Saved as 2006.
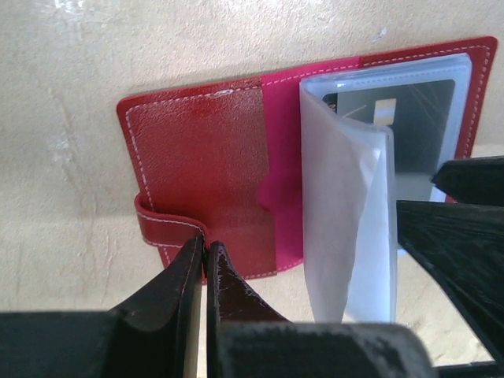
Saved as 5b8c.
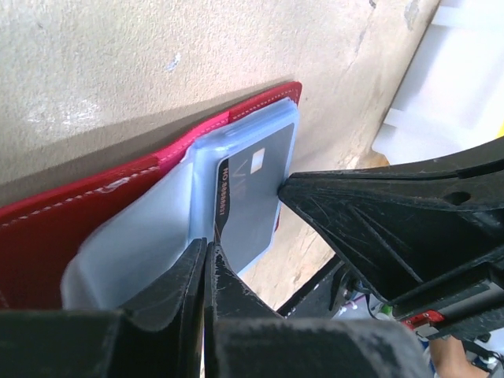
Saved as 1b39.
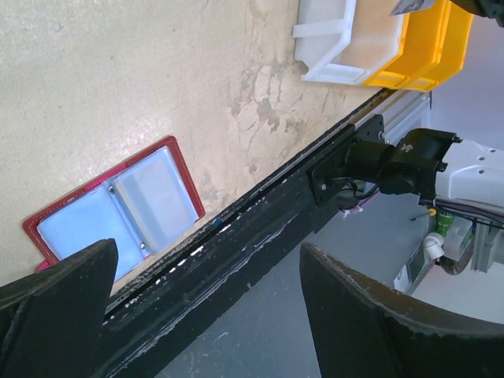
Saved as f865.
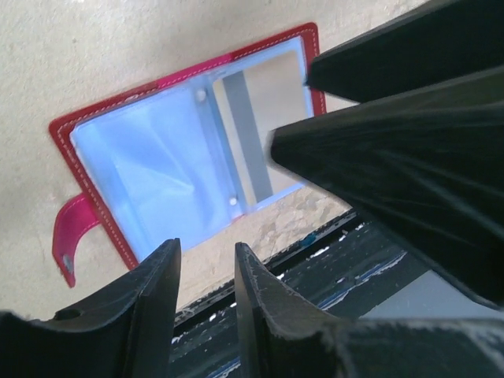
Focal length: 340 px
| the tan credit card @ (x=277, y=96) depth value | 210 mm |
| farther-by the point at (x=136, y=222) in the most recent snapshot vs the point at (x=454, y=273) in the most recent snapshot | 91 mm |
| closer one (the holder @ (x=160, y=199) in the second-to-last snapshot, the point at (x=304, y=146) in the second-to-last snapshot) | The holder @ (x=160, y=199) in the second-to-last snapshot |
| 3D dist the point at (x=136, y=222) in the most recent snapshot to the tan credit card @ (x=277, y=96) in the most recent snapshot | 114 mm |
